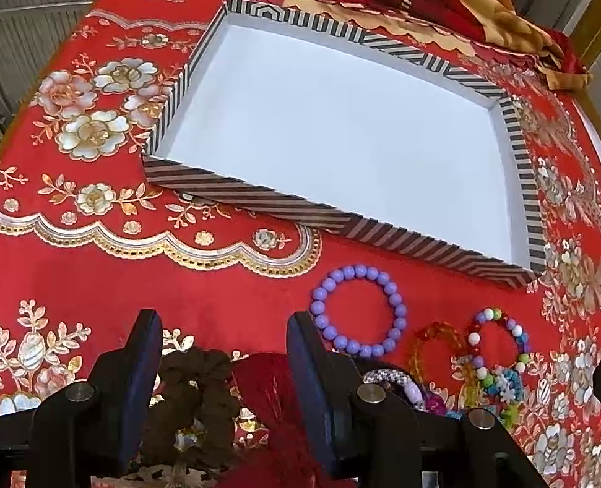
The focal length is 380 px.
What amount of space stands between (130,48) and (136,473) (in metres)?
0.373

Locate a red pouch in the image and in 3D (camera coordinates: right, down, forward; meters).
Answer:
[271,440], at (-0.012, 0.109, 0.192)

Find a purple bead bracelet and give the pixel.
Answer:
(357, 309)

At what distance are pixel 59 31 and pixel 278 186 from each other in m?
0.894

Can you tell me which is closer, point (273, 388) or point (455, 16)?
point (273, 388)

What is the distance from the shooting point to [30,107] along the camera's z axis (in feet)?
0.827

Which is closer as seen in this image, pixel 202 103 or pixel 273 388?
pixel 273 388

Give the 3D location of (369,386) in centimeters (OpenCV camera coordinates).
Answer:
(1.7, 3.3, 8.5)

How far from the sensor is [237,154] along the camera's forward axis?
0.289m

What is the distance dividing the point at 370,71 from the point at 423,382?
302mm

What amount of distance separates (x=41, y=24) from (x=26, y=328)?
3.038 feet

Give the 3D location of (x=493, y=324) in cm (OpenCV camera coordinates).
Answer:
(16.3, 6.6, 28.4)

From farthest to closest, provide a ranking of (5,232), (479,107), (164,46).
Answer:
(479,107) → (164,46) → (5,232)

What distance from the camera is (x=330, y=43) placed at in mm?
369

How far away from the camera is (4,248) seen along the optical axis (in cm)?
21.2

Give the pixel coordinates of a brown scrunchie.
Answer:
[194, 402]

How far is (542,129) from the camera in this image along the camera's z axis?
1.395 feet

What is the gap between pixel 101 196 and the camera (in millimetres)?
252

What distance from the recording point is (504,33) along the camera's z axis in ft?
1.555

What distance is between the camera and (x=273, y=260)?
0.263 m
